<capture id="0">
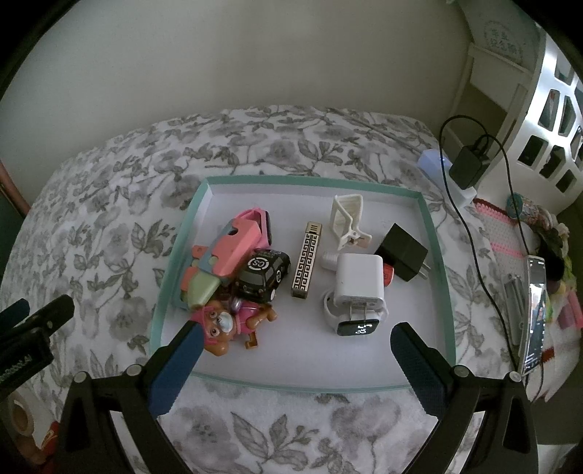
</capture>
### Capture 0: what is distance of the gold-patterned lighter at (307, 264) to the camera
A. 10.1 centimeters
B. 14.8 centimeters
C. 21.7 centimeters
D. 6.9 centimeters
C

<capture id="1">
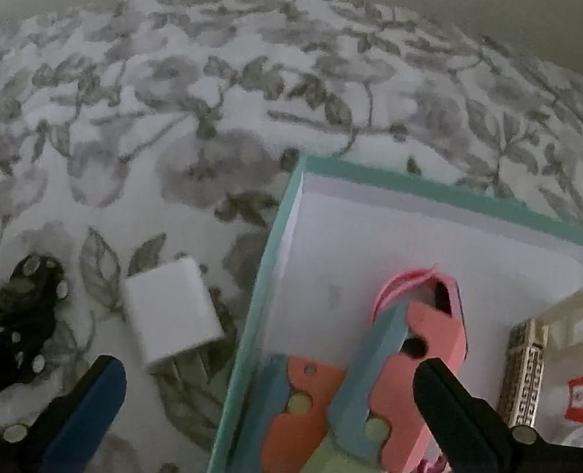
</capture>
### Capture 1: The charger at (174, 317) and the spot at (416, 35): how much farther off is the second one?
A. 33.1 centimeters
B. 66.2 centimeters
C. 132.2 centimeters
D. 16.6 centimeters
D

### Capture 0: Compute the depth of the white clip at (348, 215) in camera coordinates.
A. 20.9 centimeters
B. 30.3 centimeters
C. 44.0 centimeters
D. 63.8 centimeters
A

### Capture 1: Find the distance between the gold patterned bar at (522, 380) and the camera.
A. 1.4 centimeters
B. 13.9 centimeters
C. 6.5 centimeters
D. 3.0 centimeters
B

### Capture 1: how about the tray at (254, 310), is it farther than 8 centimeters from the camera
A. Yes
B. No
A

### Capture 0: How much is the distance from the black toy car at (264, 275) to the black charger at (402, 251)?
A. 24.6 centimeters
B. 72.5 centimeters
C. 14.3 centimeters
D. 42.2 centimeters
C

